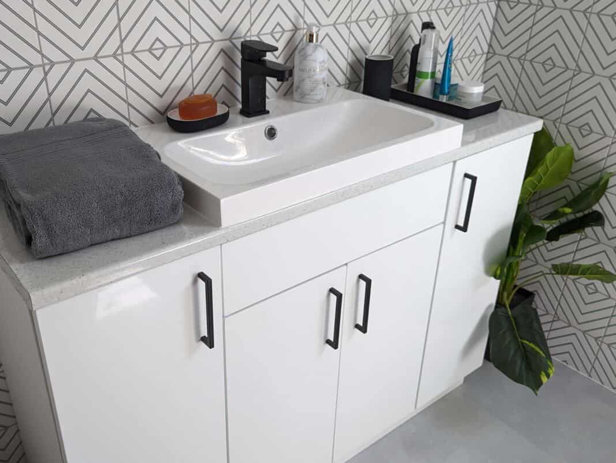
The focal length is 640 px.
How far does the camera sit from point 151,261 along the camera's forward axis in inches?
43.3

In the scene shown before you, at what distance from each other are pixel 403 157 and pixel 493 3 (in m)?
1.09

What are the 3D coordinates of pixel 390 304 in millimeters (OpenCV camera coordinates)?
(220, 195, 1716)

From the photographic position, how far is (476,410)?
85.2 inches

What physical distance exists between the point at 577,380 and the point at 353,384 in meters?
1.05

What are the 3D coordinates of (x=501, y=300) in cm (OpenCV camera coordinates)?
(68, 24, 230)

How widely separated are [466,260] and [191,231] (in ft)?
3.30

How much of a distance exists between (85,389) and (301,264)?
0.52 metres

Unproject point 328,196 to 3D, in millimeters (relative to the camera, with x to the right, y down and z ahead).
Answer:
(43, -74, 1358)

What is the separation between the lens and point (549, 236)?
216 centimetres

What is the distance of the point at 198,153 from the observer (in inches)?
58.4

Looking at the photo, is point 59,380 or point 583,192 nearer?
point 59,380

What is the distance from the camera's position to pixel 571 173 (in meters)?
2.23

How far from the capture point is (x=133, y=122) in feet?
5.01

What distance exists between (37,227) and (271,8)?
96 cm

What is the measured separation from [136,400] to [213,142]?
2.05 ft

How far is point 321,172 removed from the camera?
4.34ft

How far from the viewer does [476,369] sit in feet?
7.58

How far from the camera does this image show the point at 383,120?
68.4 inches

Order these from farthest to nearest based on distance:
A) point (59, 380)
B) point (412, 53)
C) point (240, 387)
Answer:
point (412, 53) > point (240, 387) > point (59, 380)

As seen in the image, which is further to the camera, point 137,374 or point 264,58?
point 264,58

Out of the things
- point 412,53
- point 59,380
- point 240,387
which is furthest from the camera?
point 412,53

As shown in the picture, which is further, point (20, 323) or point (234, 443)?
point (234, 443)
